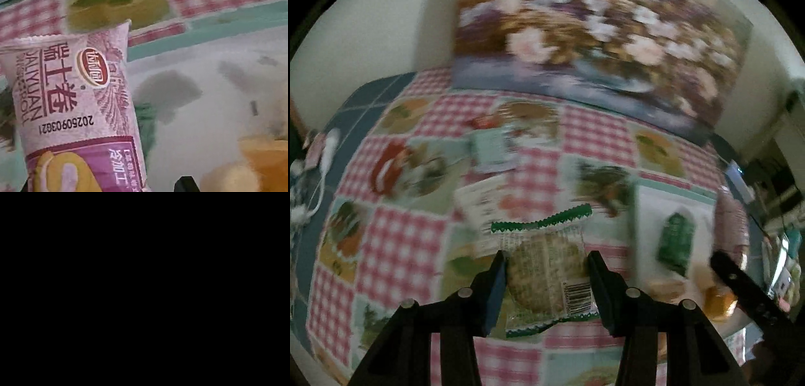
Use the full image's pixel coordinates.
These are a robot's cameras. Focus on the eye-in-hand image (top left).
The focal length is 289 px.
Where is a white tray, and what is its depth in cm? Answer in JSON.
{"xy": [195, 75], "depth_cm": 23.0}
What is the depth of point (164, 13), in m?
0.279
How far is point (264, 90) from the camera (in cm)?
20.7
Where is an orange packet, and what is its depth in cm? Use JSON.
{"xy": [284, 178], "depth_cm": 13.6}
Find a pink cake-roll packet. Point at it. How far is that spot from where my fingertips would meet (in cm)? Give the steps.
Where the fingertips would meet: at (109, 184), depth: about 12.9 cm
Pink cake-roll packet: at (78, 145), depth: about 9.3 cm
Forward = object depth - fingertip depth = 9.3 - 12.9 = -3.6 cm
Right of the fingertips: about -1.0 cm
Down from the fingertips: about -2.3 cm
Total distance = sqrt(forward^2 + right^2 + down^2) = sqrt((-3.6)^2 + (-1.0)^2 + (-2.3)^2) = 4.4 cm
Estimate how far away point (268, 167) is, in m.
0.148
